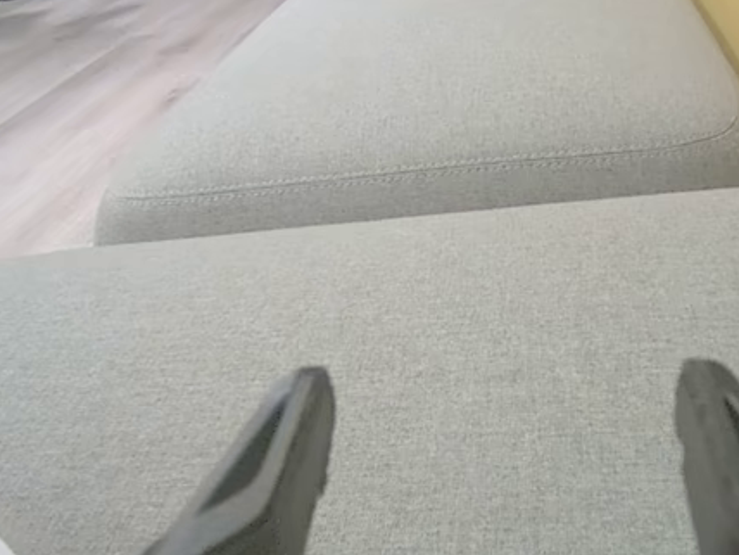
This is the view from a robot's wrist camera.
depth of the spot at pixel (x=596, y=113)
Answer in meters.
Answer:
0.646 meters.
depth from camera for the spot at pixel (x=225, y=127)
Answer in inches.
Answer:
29.4 inches.
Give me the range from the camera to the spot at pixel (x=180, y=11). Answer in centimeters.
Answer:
323.4 centimeters.
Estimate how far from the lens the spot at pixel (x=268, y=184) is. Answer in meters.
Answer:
0.685 meters.
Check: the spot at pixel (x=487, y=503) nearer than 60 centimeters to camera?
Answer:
Yep.
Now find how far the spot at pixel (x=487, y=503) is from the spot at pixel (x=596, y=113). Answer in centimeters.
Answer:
45.2 centimeters.
